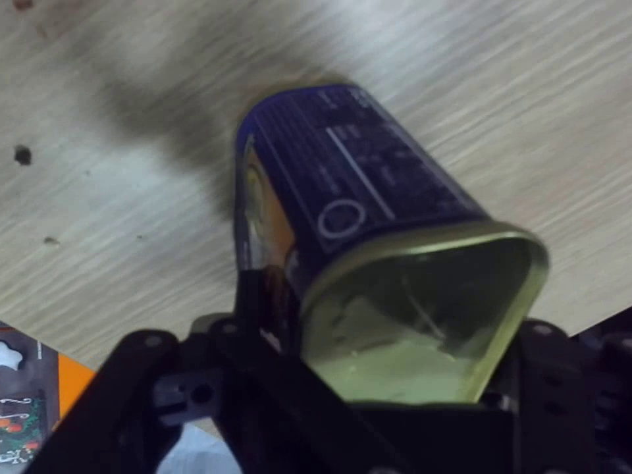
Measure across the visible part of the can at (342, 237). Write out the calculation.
Real size ≈ 9.4 cm
Edges: (235, 146), (494, 367)
Size in pixels = √((494 - 235)² + (367 - 146)²) = 340 px
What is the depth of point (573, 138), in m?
0.19
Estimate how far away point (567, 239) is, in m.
0.23
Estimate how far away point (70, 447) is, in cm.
8.2
